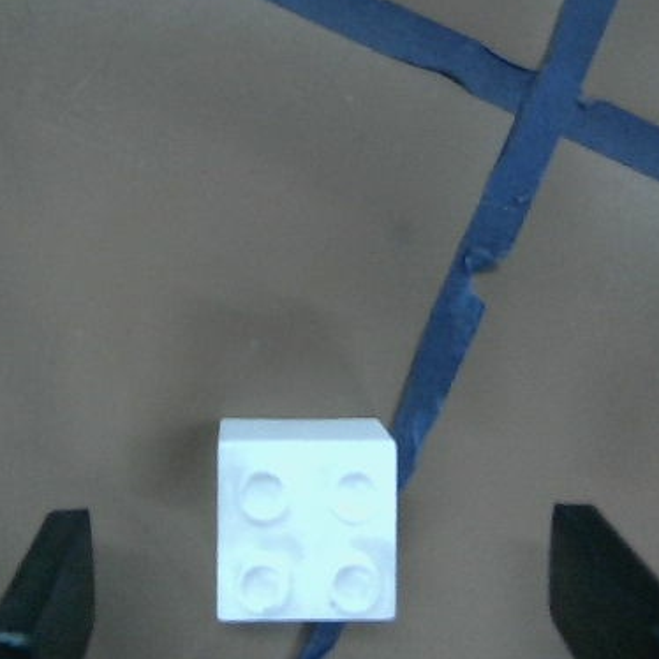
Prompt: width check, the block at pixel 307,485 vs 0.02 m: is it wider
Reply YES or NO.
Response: YES

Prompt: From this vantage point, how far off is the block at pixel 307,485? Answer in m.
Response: 0.143 m

